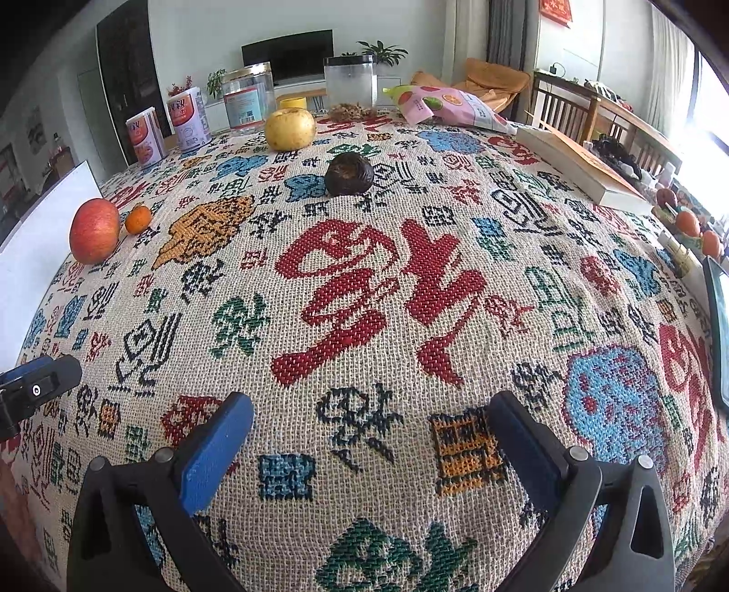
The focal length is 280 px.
- What's the z-distance of the spot at pixel column 350, row 505 from the camera, in centimetres? Digits only.
= 8.5
- Need depth of the book at column 579, row 169 from the camera. Answer in centimetres. Digits only.
= 23.3
- Can you tell how far the snack bag at column 449, row 107 is from the camera, in centimetres? Digits only.
= 31.6
- Depth to the dark fruit at column 350, row 174, please. Answer in centimetres. Digits only.
= 19.5
